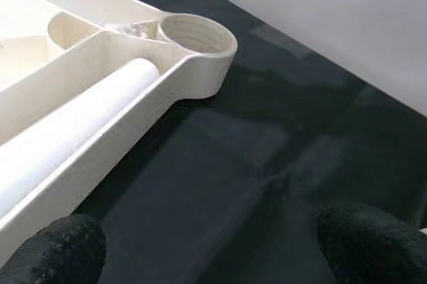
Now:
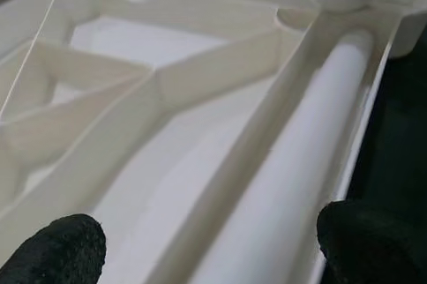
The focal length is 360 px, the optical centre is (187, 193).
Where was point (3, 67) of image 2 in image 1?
out of view
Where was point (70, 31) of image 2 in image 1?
out of view
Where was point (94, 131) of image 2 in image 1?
out of view
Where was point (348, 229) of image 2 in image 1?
on the gripper
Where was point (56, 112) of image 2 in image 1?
out of view
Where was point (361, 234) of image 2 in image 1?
on the gripper
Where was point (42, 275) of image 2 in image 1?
on the gripper
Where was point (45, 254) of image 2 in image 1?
on the gripper
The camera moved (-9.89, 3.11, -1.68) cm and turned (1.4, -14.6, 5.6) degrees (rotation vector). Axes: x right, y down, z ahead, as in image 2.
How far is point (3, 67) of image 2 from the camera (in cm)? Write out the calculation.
Match in image 1: out of view, so can't triangulate
Depth ≈ 24.2 cm
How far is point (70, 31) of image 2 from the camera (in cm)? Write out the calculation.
Match in image 1: out of view, so can't triangulate
Depth ≈ 31.7 cm
